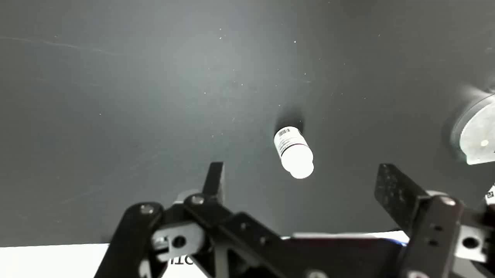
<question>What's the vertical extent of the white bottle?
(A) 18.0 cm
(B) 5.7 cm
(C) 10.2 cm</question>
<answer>C</answer>
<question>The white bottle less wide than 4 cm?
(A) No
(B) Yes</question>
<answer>A</answer>
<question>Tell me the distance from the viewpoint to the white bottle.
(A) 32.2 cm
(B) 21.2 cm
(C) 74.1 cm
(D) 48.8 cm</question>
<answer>D</answer>
